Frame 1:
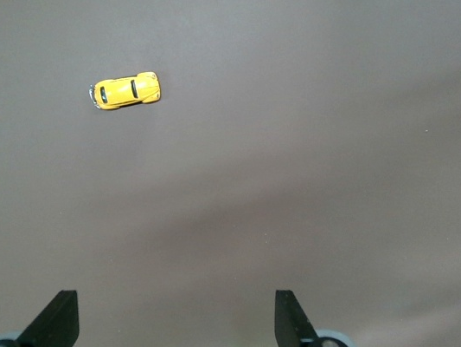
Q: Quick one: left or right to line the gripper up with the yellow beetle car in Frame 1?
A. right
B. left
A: B
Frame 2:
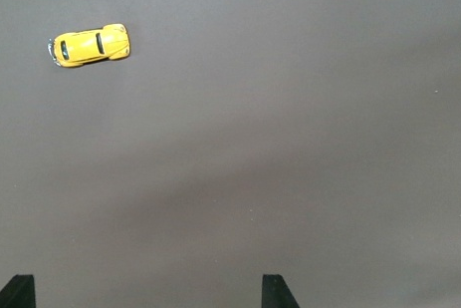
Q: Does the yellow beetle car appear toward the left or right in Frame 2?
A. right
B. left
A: B
